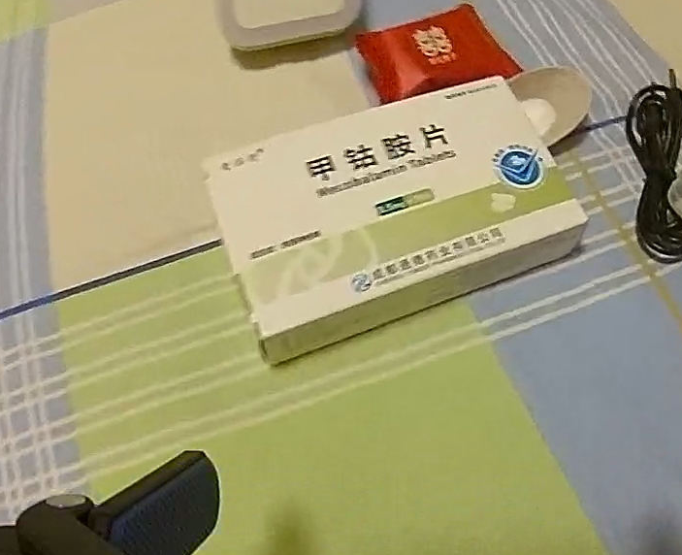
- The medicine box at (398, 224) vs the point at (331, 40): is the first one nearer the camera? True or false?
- True.
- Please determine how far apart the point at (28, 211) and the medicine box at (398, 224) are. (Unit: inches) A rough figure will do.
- About 6 inches.
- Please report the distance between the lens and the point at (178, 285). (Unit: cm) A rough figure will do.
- About 26 centimetres.
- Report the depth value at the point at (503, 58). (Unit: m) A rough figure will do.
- About 0.31 metres.
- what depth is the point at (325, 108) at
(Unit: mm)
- About 308 millimetres.
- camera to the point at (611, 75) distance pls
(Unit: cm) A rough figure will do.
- About 31 centimetres.
